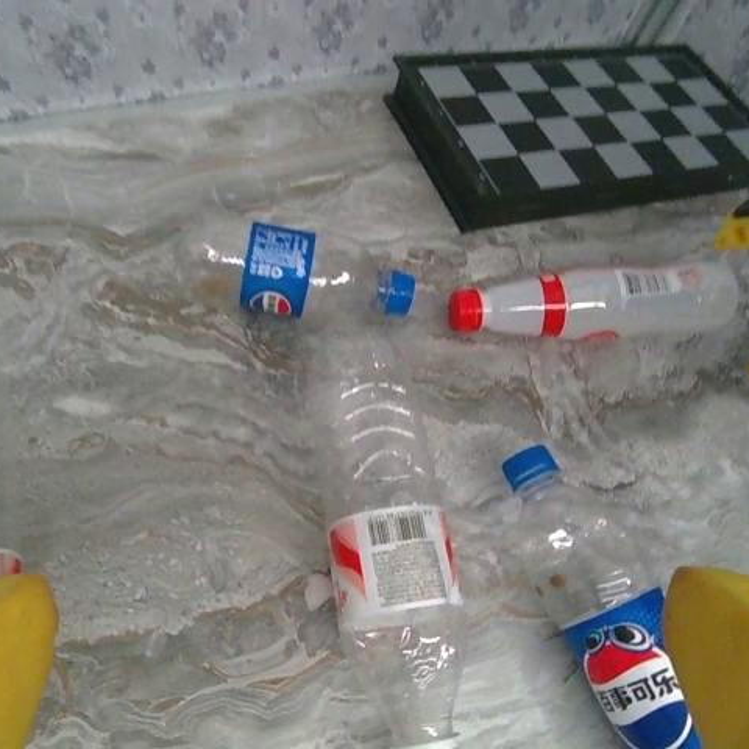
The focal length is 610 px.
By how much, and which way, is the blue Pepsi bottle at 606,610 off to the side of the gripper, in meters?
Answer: Probably 0.127 meters to the right.
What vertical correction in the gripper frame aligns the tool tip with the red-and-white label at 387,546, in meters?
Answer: Go 0.129 meters down.
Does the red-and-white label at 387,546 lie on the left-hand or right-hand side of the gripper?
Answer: For the red-and-white label at 387,546, it's right.
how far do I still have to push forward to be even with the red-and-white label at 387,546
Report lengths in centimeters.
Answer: 16.0 centimeters.
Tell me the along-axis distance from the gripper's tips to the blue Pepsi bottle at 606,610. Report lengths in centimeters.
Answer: 15.8 centimeters.
